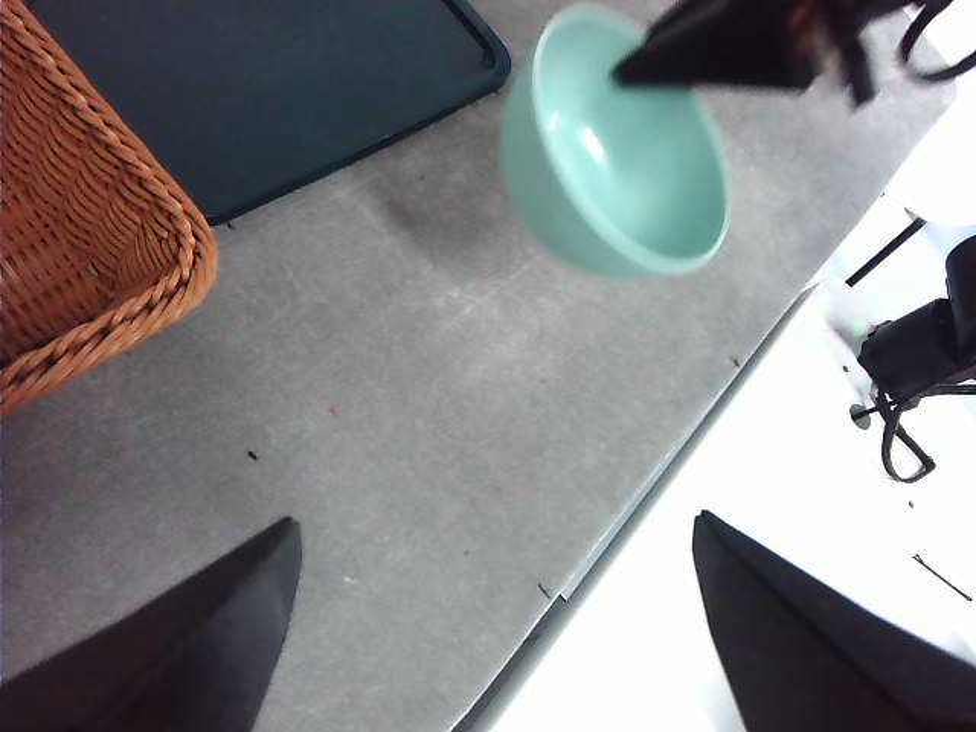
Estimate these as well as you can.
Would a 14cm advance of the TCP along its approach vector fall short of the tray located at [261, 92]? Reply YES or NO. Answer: YES.
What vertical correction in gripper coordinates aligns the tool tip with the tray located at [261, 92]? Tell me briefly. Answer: You'd move 3.1in up.
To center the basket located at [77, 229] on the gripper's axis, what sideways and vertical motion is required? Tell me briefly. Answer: You'd move 7.4in to the left and 0.8in up.
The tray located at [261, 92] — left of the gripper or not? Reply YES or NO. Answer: YES.
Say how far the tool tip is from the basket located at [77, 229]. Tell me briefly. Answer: The basket located at [77, 229] sits 10.9in from the gripper's fingertips.
